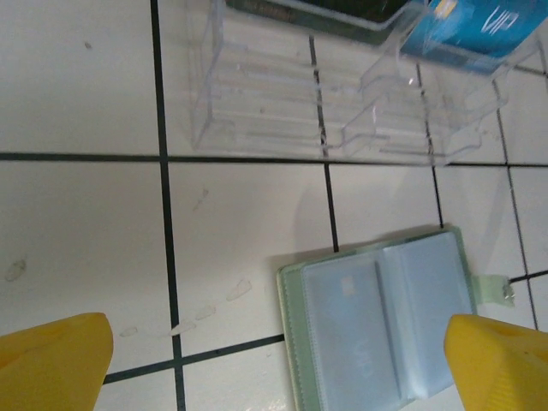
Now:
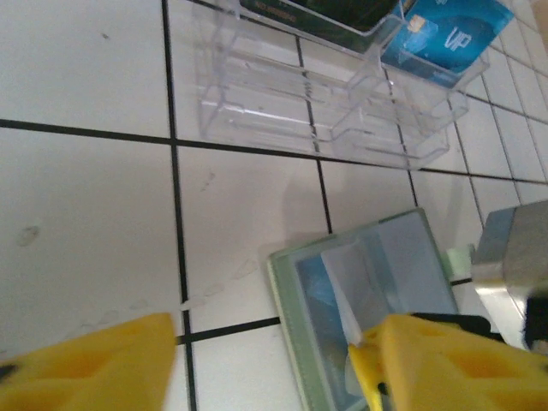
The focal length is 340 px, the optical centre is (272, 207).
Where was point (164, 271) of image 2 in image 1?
[154, 297]
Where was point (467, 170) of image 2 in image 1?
[506, 160]
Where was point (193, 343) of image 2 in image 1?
[183, 367]
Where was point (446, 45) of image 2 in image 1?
[483, 29]
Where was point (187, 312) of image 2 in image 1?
[177, 336]
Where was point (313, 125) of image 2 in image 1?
[323, 124]
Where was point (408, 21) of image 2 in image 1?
[434, 8]
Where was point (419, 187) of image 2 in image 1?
[443, 185]
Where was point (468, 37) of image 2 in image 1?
[514, 16]
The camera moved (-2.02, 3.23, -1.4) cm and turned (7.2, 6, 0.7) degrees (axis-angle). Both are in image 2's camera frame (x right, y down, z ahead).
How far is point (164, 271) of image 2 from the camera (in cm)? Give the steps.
Match in image 1: (154, 297)
Lens distortion: small
With the camera's turn undone = (154, 297) rotated by (-7.2, -6, -0.7) degrees = (108, 352)
Parallax in y = 352 − 271 = 81 px
Pixels from centre = 352 − 207 = 145 px
Depth = (focal length × move down − pixels from centre × move ahead) / parallax = (340 × 3.23 − 145 × (-1.4)) / 81 = (1098.2 − (-203)) / 81 = 1301.2 / 81 = 16.1 cm
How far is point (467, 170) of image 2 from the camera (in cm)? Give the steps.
Match in image 1: (506, 160)
Lens distortion: small
With the camera's turn undone = (506, 160) rotated by (-7.2, -6, -0.7) degrees = (455, 202)
Parallax in y = 202 − 170 = 32 px
Pixels from centre = 202 − 207 = -5 px
Depth = (focal length × move down − pixels from centre × move ahead) / parallax = (340 × 3.23 − (-5) × (-1.4)) / 32 = (1098.2 − 7) / 32 = 1091.2 / 32 = 34.1 cm
